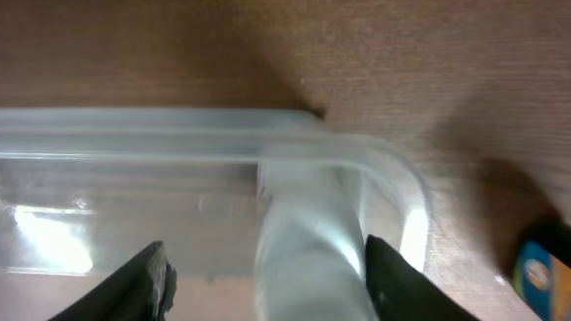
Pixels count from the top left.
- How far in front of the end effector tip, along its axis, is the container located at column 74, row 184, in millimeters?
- 99 mm
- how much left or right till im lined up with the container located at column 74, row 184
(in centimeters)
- Left 11.3 cm
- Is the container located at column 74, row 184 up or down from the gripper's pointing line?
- Down
